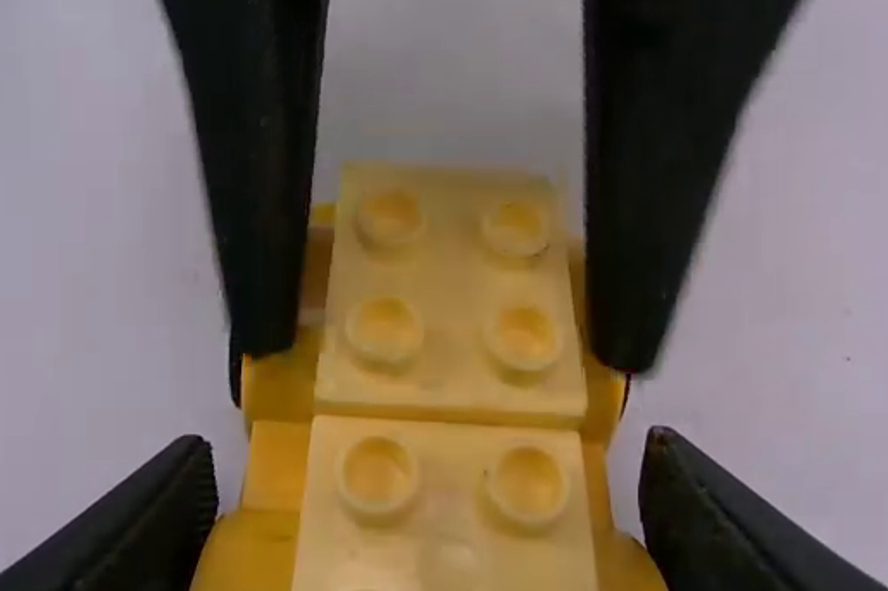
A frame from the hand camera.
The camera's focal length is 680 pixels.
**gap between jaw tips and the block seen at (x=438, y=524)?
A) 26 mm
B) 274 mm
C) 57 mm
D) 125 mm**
A)

